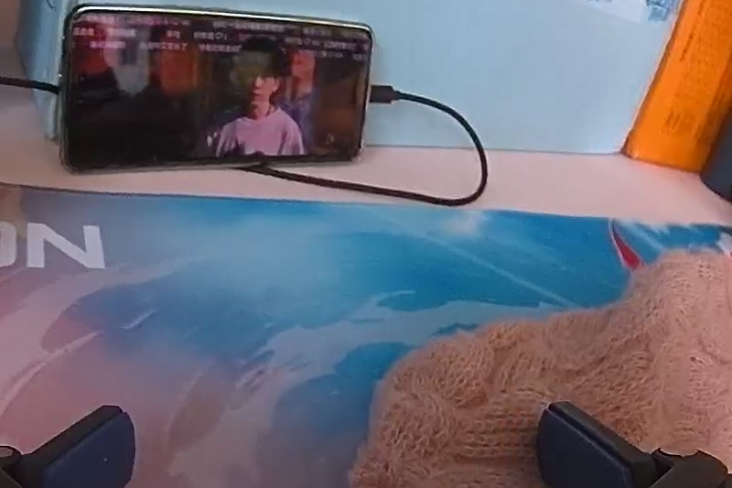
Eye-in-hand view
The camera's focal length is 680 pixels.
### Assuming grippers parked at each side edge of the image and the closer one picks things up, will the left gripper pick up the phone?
Yes.

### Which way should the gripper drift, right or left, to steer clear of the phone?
Right.

